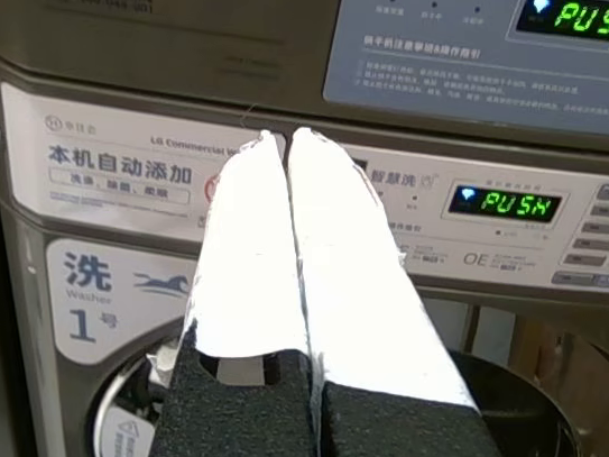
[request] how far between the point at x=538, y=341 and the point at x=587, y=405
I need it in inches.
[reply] Roughly 4.7 in.
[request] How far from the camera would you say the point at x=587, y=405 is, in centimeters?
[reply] Somewhere near 68.1 cm.
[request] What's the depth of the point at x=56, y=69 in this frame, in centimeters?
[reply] It's roughly 43.0 cm from the lens.
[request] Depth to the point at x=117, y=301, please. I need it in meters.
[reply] I'd estimate 0.565 m.
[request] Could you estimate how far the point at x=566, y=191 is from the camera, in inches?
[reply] The camera is 19.1 in from the point at x=566, y=191.
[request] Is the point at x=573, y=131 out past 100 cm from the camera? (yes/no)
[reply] no
